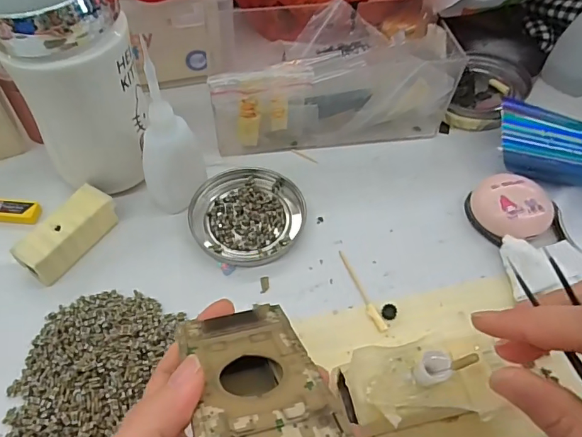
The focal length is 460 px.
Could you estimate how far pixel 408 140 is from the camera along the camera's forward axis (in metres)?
0.39

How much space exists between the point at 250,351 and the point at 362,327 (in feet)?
0.35

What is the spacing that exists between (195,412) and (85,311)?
0.485ft

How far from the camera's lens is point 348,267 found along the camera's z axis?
30.7 centimetres

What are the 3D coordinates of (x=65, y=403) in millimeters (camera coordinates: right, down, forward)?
(-121, 99, 240)

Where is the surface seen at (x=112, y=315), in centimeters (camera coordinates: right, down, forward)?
(-10.8, 5.9, 27.5)

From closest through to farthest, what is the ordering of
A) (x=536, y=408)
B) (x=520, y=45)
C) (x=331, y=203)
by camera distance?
(x=536, y=408) → (x=331, y=203) → (x=520, y=45)

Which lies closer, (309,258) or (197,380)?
(197,380)

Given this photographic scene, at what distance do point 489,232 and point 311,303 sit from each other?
127 millimetres

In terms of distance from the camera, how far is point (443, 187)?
0.35m

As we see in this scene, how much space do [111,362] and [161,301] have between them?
0.154 feet

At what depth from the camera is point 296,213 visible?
32.8cm

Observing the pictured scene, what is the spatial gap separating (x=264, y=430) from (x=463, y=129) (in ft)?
1.01

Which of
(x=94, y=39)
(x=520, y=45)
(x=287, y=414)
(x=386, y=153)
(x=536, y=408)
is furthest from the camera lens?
(x=520, y=45)

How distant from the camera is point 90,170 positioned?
31.0cm

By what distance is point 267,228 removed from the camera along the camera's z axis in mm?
321

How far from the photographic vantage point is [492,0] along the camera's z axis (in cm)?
40.5

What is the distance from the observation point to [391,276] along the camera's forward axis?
12.00 inches

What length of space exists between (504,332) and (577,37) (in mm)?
316

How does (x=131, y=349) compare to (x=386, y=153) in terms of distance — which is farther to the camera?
(x=386, y=153)

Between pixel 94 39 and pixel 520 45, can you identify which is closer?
pixel 94 39

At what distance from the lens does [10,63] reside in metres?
0.25

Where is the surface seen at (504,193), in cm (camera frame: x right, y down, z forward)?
(13.8, -1.6, 31.7)
